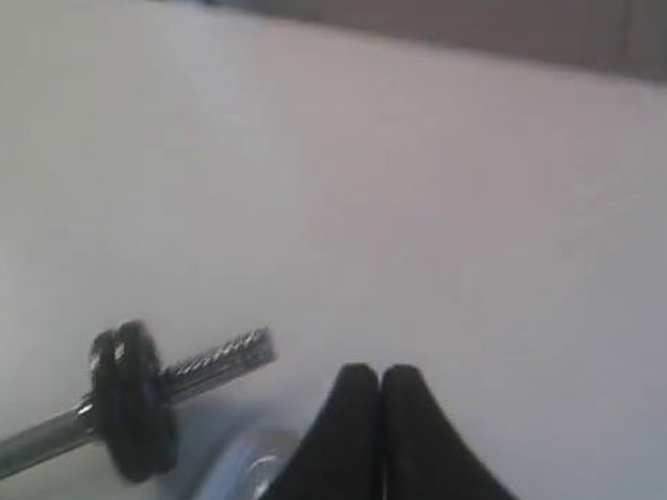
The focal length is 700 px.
the spot at pixel <496, 325> camera range:
46.8 centimetres
the spot at pixel <602, 440> camera range:
41.2 centimetres
the spot at pixel <80, 67> camera range:
75.9 centimetres
